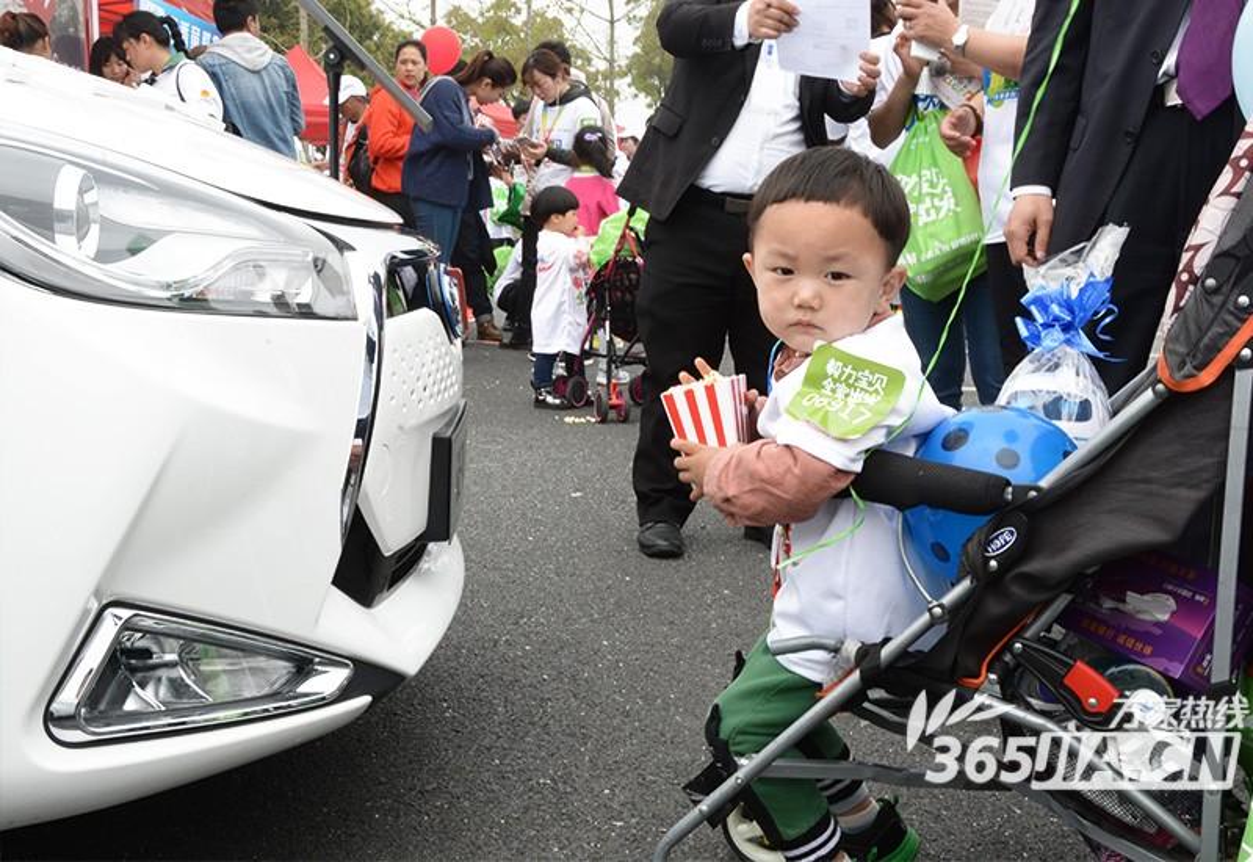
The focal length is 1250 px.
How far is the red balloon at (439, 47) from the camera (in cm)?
886.7
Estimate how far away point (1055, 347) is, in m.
1.74
